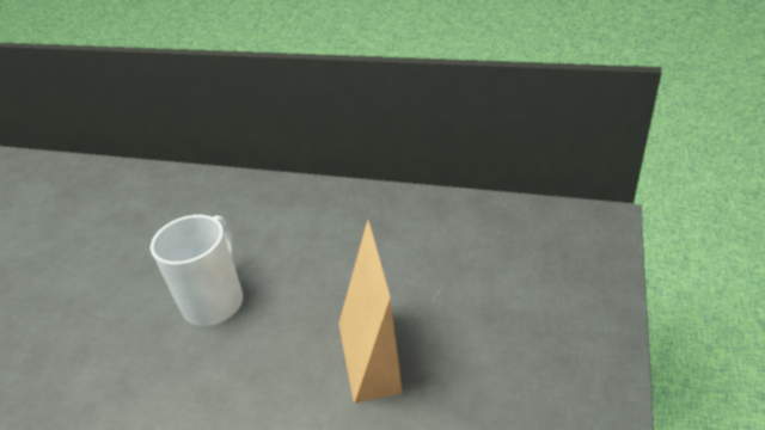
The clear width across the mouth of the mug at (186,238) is 9cm.
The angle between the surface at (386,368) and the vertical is 0 deg.
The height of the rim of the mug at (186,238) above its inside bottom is 12cm.
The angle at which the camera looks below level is 40 deg.
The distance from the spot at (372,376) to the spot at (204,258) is 26cm.
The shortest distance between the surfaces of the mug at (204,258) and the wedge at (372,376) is 15cm.
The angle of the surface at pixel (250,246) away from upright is 90 deg.
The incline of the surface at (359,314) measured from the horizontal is 71 deg.
